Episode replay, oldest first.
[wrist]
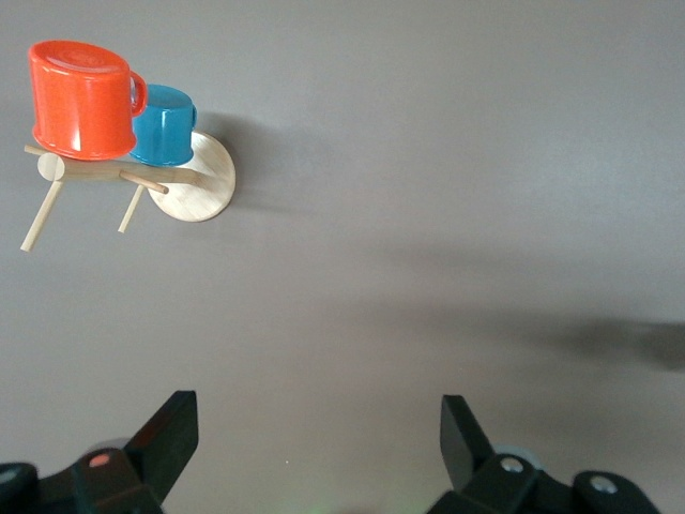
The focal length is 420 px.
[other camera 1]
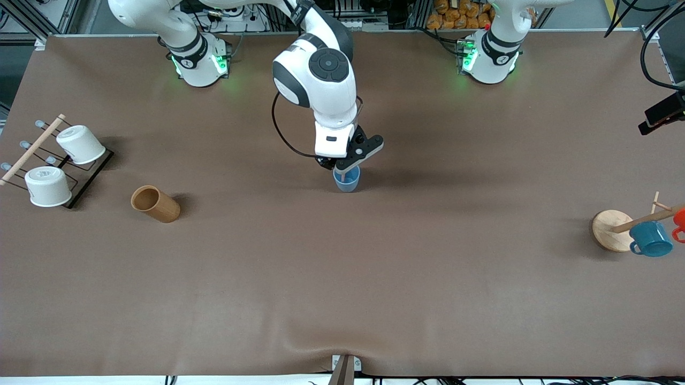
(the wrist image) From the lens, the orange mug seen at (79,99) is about 311 mm away.
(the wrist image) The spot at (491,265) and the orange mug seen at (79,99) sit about 541 mm from each other.
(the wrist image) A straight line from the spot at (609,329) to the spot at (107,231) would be 789 mm long.
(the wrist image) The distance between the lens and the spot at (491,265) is 626 mm.
